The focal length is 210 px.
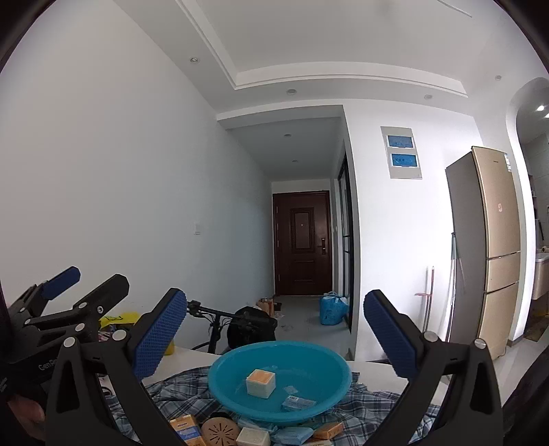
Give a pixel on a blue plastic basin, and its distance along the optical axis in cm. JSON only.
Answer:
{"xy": [323, 360], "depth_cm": 49.8}

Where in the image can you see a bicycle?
(220, 326)

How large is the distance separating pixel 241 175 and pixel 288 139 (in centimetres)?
76.7

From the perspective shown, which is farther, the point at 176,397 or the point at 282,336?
the point at 282,336

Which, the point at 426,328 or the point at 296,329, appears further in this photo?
the point at 296,329

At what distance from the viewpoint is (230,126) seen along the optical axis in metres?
2.068

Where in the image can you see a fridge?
(487, 247)

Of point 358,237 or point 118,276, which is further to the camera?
point 358,237

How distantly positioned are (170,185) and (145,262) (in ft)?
1.758

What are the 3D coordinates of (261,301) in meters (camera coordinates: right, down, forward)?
(-0.181, 1.102, 3.112)

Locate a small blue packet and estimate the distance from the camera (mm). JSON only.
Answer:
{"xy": [298, 403], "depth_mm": 372}

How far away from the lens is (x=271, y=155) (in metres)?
3.119

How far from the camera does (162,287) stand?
1.137 metres

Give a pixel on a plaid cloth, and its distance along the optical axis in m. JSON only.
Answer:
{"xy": [178, 388], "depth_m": 0.394}

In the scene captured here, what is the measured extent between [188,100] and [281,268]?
12.114 feet

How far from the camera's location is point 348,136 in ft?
5.447

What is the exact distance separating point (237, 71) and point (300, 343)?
2.056 m

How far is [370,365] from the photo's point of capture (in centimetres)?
53.1

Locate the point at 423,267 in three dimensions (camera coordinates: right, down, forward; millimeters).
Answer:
(1262, 320, 1422)

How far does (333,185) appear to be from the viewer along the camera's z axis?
367.3 cm

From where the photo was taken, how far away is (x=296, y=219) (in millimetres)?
4447

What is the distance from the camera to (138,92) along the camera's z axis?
0.846 meters
